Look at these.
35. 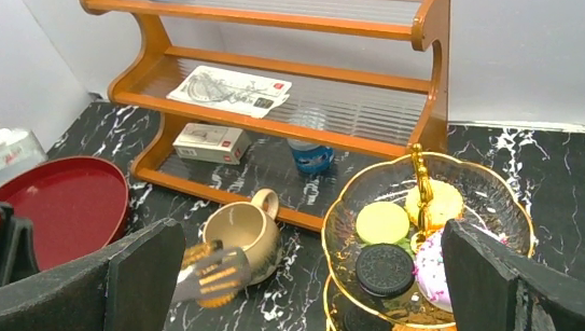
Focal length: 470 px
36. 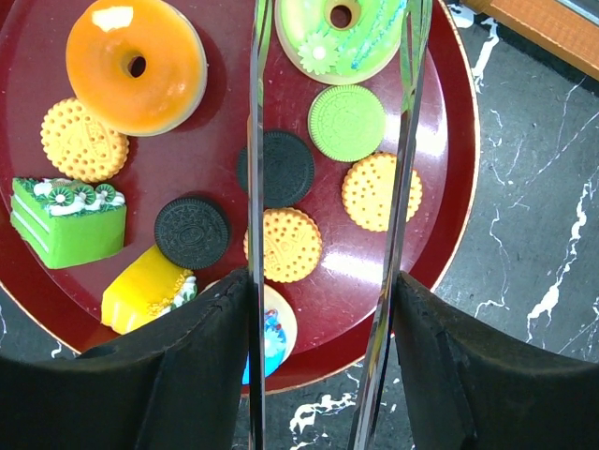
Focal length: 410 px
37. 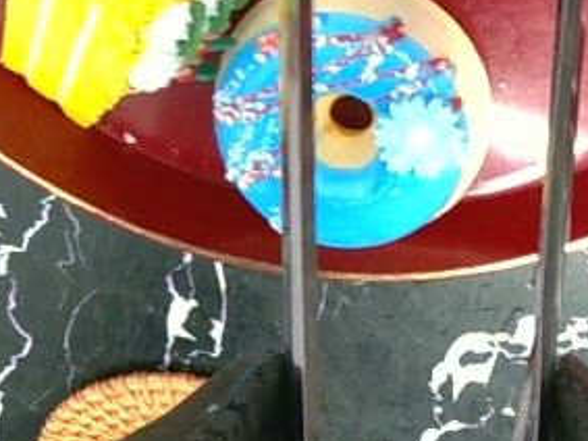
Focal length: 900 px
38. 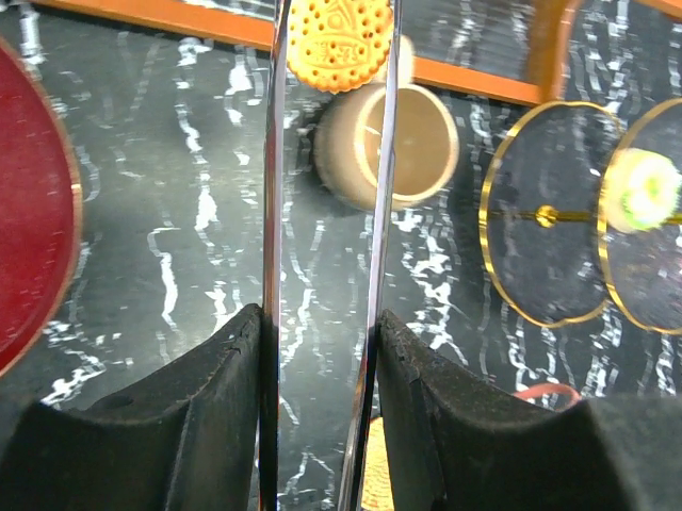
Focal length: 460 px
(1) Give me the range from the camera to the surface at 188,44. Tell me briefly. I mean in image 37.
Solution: That's 20.7 cm.
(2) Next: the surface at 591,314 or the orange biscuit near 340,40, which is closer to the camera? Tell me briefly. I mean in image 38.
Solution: That's the orange biscuit near 340,40.
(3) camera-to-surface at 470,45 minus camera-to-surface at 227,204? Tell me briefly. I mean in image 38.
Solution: The surface at 470,45 is farther by 8.3 cm.
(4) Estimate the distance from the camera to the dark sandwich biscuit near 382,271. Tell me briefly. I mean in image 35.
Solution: Roughly 34.8 cm.
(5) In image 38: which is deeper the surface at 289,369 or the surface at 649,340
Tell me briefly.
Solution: That's the surface at 649,340.
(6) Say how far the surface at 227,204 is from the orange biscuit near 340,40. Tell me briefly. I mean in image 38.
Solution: Around 25.0 cm.
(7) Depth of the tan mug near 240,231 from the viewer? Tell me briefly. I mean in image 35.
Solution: That's 63.9 cm.
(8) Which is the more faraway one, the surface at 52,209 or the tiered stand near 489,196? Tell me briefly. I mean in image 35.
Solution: The surface at 52,209 sits farther back.
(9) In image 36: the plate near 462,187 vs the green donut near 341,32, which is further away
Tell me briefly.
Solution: It's the plate.
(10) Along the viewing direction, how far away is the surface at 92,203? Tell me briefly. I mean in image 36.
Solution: About 23.2 cm from the camera.
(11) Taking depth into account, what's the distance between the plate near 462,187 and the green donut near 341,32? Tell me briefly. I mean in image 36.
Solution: I'd say 10.9 cm.
